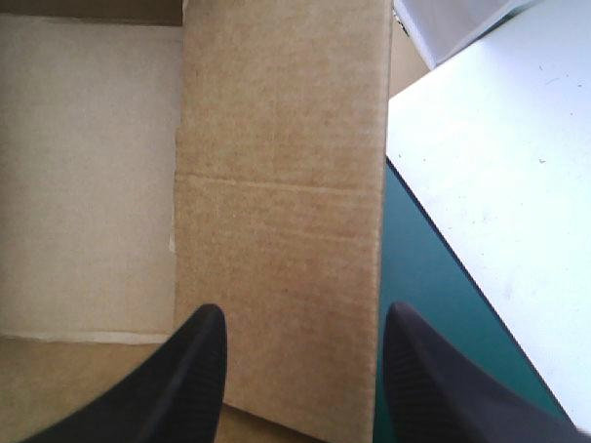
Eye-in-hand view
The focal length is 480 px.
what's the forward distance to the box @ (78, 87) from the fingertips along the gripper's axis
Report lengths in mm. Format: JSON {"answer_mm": 167}
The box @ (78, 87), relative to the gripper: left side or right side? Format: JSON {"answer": "left"}
